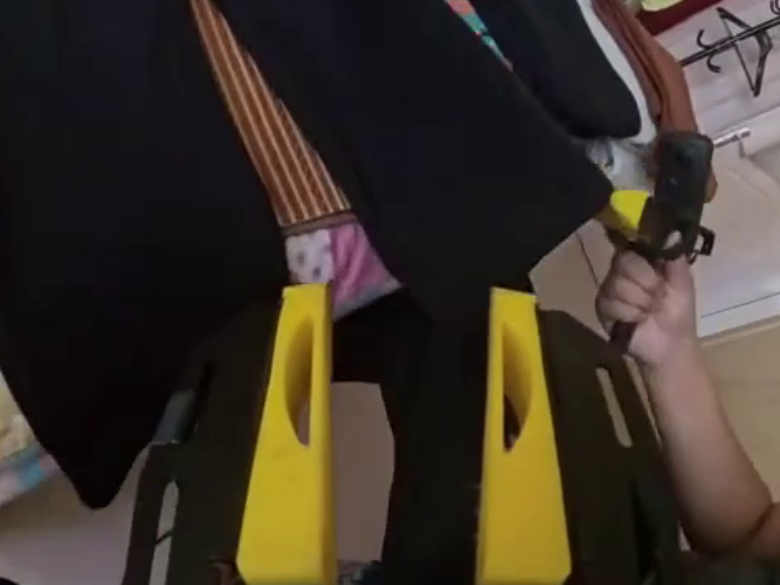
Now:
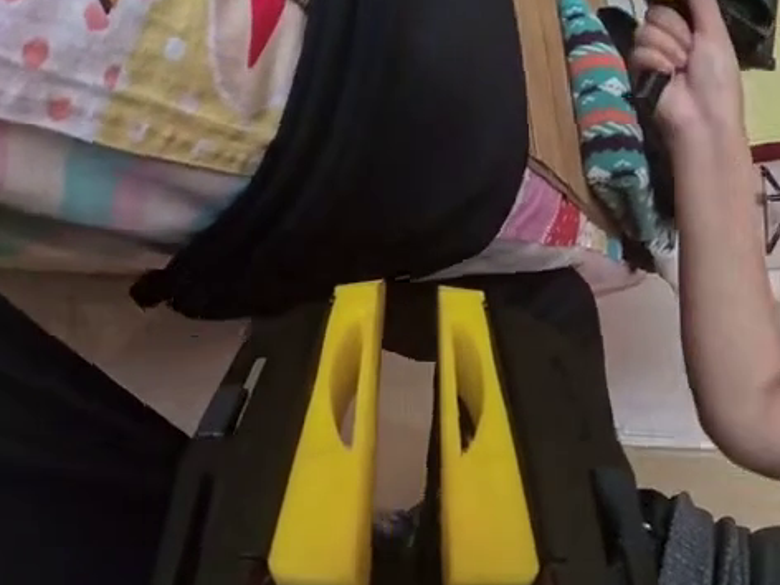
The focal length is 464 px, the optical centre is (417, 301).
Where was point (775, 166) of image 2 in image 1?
[731, 2]
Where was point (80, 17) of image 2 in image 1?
out of view
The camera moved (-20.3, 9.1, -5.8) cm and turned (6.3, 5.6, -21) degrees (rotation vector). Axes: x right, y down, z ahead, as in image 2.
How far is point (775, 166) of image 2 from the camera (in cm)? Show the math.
In image 1: (731, 2)
Lens distortion: too large to triangulate
Estimated depth ≈ 214.7 cm
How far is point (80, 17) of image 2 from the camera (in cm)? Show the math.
In image 1: out of view, so can't triangulate
Estimated depth ≈ 13.0 cm
